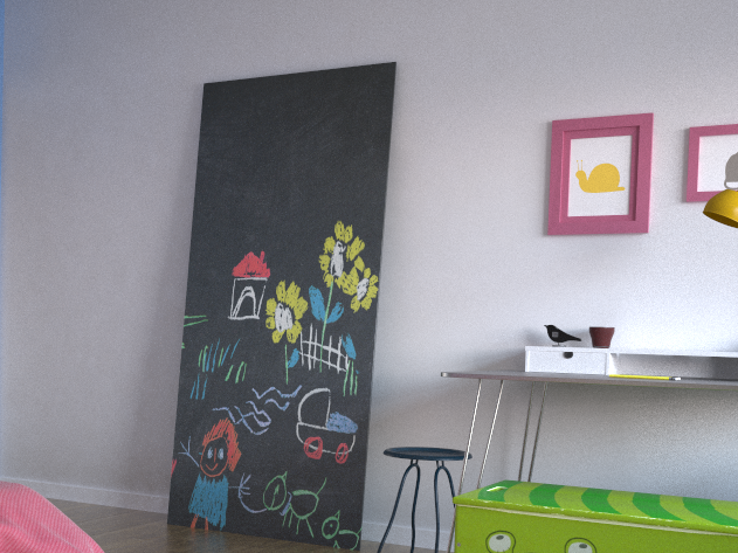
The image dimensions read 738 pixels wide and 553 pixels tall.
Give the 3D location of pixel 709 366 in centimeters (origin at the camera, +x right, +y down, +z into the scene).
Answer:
(122, 33, 383)

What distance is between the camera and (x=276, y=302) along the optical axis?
447 cm

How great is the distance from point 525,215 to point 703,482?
1.21 meters

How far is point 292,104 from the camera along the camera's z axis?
4600mm

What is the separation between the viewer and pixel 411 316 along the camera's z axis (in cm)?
435

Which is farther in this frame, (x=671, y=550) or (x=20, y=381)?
(x=20, y=381)

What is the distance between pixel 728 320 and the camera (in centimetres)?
383

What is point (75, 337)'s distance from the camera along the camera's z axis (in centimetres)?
510

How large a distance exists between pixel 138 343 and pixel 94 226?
0.64m

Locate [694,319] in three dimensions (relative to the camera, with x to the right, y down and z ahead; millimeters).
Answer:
(1179, 163, 3880)

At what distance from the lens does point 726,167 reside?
3873mm

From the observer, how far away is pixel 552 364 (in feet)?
12.7

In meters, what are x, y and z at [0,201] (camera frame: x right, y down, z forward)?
(-1.93, -0.40, 5.36)

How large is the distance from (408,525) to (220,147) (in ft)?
6.17

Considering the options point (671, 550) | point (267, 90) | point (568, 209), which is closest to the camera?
point (671, 550)

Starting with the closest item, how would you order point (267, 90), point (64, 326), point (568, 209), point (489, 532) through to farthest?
point (489, 532), point (568, 209), point (267, 90), point (64, 326)

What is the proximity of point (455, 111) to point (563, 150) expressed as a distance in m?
0.48

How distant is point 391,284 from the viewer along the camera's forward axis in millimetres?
4394

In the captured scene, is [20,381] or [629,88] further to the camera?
[20,381]

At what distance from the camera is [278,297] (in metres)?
4.47

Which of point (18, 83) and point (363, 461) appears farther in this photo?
point (18, 83)

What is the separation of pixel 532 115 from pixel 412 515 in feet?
5.34

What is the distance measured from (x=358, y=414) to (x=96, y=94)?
2163mm
